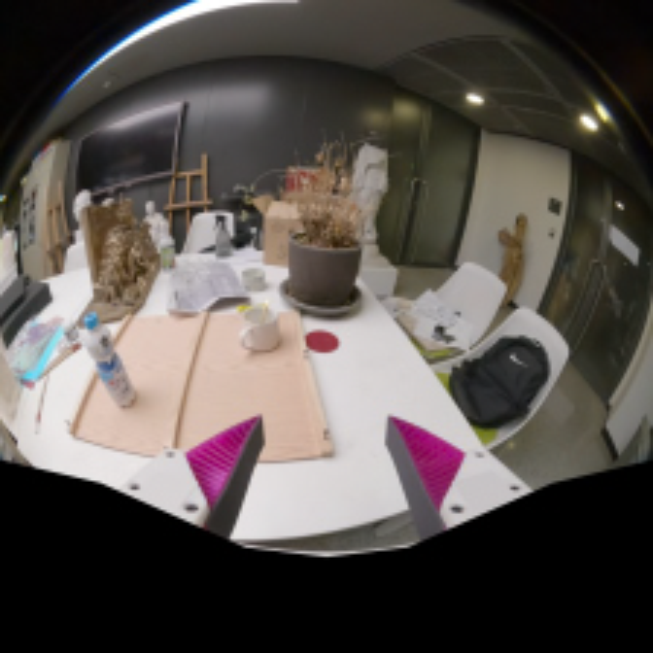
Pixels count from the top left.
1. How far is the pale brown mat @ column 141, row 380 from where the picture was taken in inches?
17.7 inches
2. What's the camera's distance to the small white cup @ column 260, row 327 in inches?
21.8 inches
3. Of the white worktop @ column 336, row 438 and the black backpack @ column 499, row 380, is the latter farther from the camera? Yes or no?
yes
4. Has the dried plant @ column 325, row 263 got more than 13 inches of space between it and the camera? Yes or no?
yes
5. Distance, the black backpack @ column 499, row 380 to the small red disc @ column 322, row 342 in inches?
27.9 inches
